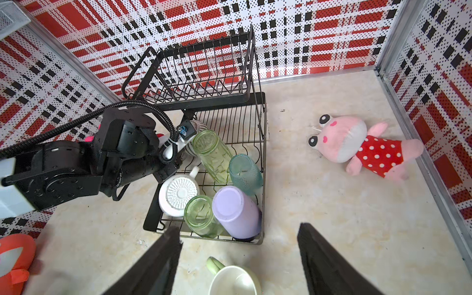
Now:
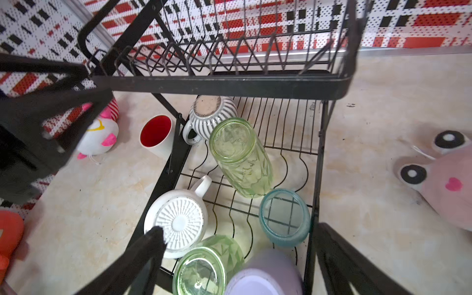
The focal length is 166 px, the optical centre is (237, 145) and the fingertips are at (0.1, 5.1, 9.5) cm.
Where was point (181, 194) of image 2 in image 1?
[180, 175]
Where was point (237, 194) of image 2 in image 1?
[216, 182]
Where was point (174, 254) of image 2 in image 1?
[181, 211]
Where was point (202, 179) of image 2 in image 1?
[193, 168]
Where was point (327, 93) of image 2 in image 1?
[240, 100]
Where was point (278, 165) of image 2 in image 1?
[241, 152]
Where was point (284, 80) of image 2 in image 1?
[224, 96]
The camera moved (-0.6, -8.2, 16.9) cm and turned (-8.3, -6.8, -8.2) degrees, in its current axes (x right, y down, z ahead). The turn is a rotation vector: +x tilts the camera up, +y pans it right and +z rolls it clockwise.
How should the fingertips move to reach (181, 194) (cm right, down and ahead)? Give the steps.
Match in image 1: (180, 175)
Lens distortion: small
With the camera's turn undone = (180, 175) rotated by (8.3, 6.8, 8.2) degrees = (200, 143)
Disparity in y = 143 - 194 = -51 px
Pixels from centre = 143 - 145 = -2 px
Depth = (focal length · move down - pixels from centre · move ahead) / disparity = (166 · (-8.2) - (-2) · 16.9) / (-51) = (-1361.2 - (-33.8)) / (-51) = -1327.4 / (-51) = 26.0 cm
Right of the camera ≈ -8.9 cm
Down from the camera ≈ 7.3 cm
From the fingertips = (right, down, depth) - fingertips = (-8.9, 7.3, 26.0) - (0.1, 5.1, 9.5) = (-9.0, 2.2, 16.5) cm
Between the fingers? no
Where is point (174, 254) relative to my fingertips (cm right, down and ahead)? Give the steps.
Match in image 1: (181, 211)
Lens distortion: small
With the camera's turn undone = (181, 211) rotated by (8.3, 6.8, 8.2) degrees = (198, 176)
Disparity in y = 176 - 254 = -78 px
Pixels from centre = 176 - 145 = 31 px
Depth = (focal length · move down - pixels from centre · move ahead) / disparity = (166 · (-8.2) - 31 · 16.9) / (-78) = (-1361.2 - 523.9) / (-78) = -1885.1 / (-78) = 24.2 cm
Right of the camera ≈ -9.2 cm
Down from the camera ≈ 14.9 cm
From the fingertips = (right, down, depth) - fingertips = (-9.2, 14.9, 24.2) - (0.1, 5.1, 9.5) = (-9.3, 9.8, 14.7) cm
Between the fingers? no
